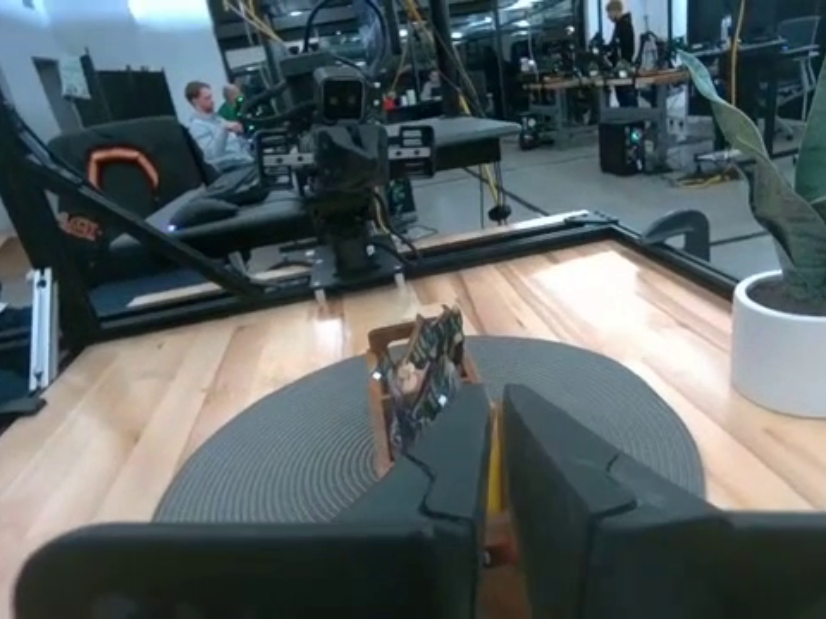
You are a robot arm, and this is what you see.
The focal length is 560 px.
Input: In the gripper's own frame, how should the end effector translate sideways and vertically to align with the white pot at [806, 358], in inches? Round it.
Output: right: 9 in, down: 4 in
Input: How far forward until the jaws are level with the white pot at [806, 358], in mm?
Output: around 234 mm
